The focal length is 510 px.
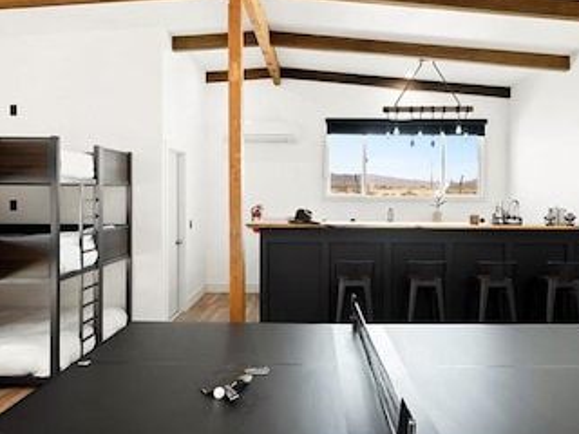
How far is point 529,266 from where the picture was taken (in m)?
4.46

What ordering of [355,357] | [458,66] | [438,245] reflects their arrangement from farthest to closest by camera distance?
1. [458,66]
2. [438,245]
3. [355,357]

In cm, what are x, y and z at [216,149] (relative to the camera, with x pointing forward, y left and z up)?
(733, 103, 98)

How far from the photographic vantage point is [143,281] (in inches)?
207

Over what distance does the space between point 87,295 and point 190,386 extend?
3.53m

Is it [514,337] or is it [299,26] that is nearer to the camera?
[514,337]

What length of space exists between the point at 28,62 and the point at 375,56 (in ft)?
12.6

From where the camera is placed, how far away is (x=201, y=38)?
5.59 m

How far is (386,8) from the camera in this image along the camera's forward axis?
15.2 feet

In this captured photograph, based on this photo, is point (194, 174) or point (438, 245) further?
point (194, 174)

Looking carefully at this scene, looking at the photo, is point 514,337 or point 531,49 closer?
point 514,337

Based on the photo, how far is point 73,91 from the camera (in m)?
5.11

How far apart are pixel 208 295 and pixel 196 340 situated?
16.3 ft

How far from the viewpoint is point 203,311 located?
20.2ft

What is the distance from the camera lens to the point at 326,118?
727 cm

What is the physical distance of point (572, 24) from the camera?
4448mm

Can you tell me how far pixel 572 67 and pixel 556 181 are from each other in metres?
1.27

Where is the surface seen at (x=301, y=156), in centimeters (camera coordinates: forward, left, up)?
(730, -19, 88)

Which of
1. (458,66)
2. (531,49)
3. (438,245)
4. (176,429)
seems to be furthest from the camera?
(458,66)

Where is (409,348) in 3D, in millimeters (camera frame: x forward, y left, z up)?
(2187, -527, -565)

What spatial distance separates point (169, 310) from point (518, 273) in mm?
3479

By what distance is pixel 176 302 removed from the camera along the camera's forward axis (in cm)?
605

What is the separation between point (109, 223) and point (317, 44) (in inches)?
118
